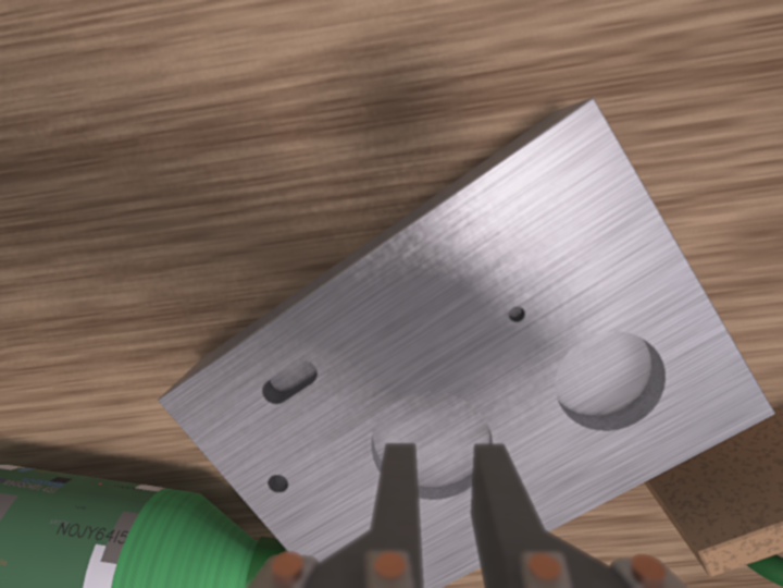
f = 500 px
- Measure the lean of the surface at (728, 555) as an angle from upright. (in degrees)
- 90 degrees.
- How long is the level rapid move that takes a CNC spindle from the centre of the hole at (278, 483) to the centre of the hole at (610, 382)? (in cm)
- 13.1 cm.
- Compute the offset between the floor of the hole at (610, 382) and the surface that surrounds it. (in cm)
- 1.2 cm.
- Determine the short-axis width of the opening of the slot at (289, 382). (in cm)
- 1.0 cm.
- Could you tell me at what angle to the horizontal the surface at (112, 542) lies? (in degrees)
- 53 degrees.
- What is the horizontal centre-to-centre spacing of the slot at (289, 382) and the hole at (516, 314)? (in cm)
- 8.6 cm.
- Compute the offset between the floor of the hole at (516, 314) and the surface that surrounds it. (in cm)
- 0.6 cm.
